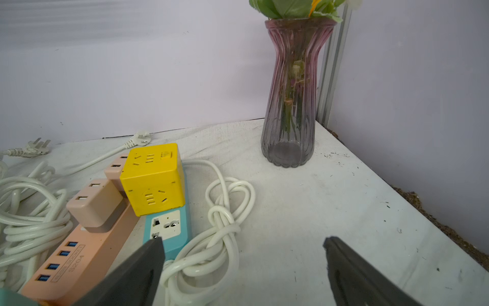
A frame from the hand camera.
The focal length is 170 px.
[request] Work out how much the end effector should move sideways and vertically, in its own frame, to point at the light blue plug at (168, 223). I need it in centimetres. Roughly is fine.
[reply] left: 9 cm, down: 8 cm
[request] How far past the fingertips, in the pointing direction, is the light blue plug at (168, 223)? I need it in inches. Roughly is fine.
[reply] 3 in
